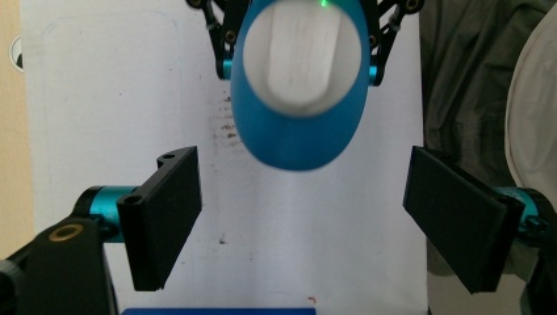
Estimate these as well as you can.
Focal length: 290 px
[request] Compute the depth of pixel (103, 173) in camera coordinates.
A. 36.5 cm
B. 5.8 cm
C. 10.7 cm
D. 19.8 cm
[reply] A
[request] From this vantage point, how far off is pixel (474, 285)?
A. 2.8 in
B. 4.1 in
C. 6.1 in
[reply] A
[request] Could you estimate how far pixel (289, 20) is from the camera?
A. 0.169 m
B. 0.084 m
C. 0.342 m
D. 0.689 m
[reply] B
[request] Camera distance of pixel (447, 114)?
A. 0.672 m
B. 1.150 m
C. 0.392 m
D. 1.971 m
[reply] C
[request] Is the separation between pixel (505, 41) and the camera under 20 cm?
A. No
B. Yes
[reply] A
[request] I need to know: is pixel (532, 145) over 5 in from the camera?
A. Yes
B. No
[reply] A
